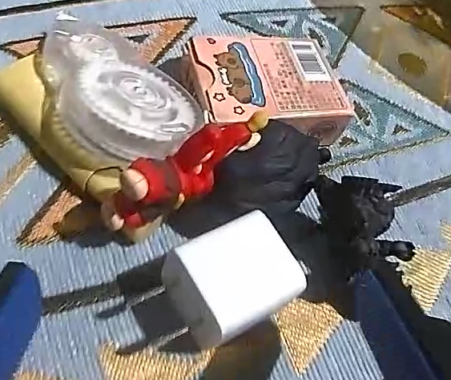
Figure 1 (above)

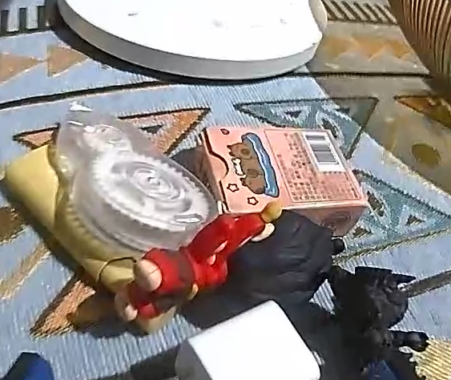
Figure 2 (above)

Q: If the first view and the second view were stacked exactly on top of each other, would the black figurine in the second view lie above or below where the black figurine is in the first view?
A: below
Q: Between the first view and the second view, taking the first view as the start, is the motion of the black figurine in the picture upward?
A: no
